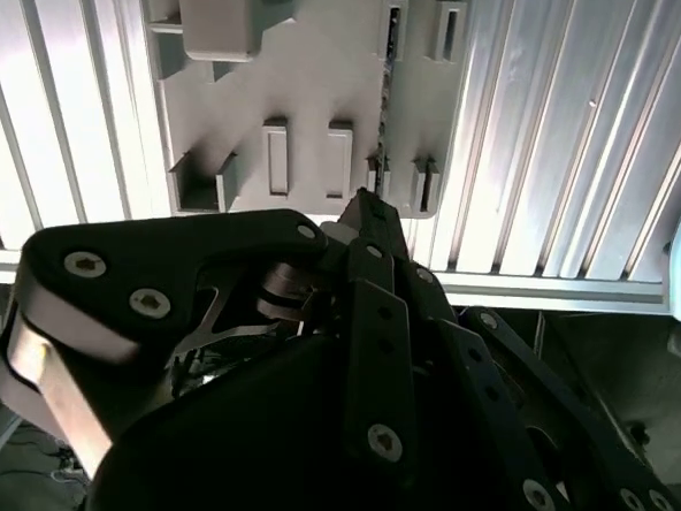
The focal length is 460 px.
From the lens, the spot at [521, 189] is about 0.367 m away.
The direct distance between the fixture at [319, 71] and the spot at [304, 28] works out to 0.029 m.
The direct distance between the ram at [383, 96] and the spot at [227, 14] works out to 0.166 m.
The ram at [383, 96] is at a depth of 0.321 m.
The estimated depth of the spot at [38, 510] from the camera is 1.879 m.
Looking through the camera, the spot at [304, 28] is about 0.301 m away.
